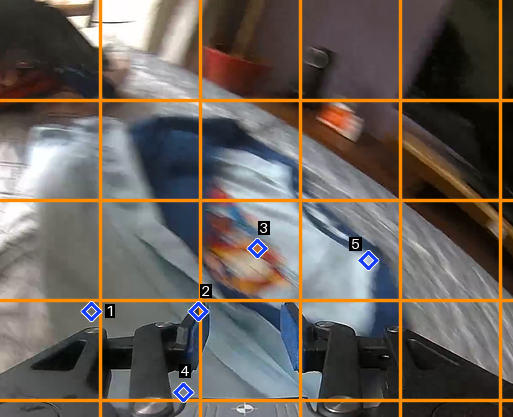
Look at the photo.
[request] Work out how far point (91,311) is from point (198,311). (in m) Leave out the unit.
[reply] 0.087
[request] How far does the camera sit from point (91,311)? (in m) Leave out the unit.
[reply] 0.144
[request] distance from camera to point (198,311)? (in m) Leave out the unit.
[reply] 0.110
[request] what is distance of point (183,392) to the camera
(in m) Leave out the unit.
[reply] 0.131
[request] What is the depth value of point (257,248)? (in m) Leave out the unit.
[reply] 0.242
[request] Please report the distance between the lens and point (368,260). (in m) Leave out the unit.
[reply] 0.286
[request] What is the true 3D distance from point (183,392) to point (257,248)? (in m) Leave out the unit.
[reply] 0.136
